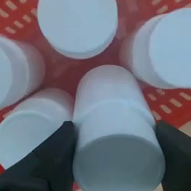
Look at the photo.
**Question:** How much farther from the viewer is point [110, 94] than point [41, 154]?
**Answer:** 3.3 cm.

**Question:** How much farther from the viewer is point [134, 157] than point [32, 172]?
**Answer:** 2.1 cm.

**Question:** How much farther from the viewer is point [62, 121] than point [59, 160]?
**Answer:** 4.4 cm.

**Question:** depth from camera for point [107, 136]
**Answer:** That's 8.1 cm.

